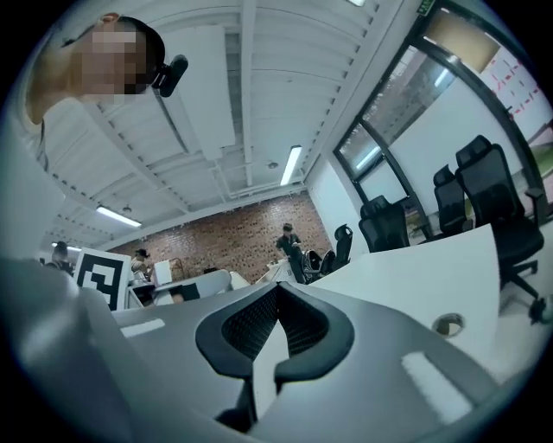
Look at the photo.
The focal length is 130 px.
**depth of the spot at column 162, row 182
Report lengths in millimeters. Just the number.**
1987

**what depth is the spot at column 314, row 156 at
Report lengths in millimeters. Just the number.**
2746

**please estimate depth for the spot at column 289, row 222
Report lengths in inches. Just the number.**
132

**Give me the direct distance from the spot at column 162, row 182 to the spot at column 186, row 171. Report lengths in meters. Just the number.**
0.55

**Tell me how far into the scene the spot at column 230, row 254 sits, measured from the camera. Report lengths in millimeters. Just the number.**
2856

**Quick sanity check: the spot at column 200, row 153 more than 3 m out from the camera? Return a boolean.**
false

